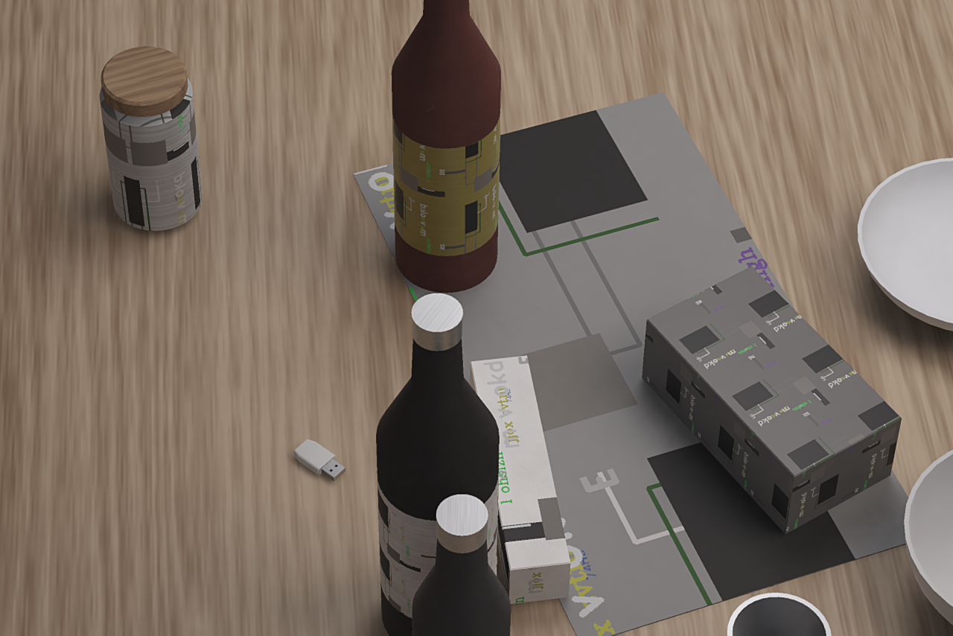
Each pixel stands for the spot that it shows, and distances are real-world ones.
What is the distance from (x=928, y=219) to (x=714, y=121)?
191 mm

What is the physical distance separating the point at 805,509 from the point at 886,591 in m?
0.077

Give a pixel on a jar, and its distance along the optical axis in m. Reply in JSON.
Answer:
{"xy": [150, 138], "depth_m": 1.963}

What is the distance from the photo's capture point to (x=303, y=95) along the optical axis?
2140 millimetres

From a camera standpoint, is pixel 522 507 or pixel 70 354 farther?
pixel 70 354

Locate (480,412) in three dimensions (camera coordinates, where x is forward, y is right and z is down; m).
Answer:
(1.655, 0.002, 0.058)

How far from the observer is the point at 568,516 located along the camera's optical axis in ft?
6.129

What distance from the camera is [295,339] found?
197.3cm

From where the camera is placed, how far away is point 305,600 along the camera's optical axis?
5.977 feet

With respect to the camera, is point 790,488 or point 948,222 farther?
point 948,222

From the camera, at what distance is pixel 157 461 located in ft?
6.229

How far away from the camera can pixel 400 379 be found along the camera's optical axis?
194.9 centimetres

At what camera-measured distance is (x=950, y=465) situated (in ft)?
6.004

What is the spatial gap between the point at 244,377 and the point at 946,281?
52.0cm

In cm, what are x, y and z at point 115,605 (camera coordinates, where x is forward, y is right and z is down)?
(181.8, -24.0, 19.1)

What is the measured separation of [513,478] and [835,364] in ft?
0.779

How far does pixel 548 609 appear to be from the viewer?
5.966 feet

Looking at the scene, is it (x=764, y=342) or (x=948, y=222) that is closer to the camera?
(x=764, y=342)

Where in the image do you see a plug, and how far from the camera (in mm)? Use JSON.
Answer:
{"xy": [319, 459], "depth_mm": 1891}
